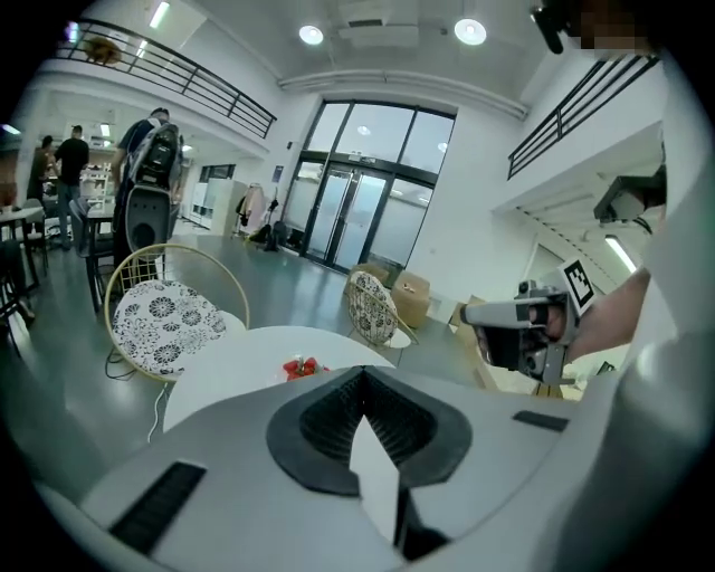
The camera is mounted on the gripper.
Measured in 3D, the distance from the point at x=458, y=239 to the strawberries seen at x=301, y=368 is 3.4 m.
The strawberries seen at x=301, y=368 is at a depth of 0.3 m.
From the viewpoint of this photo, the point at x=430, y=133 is 2.8 m away.
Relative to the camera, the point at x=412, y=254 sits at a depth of 3.2 m.
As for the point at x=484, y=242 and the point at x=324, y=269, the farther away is the point at x=324, y=269.
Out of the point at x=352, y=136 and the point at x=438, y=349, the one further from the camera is the point at x=352, y=136.
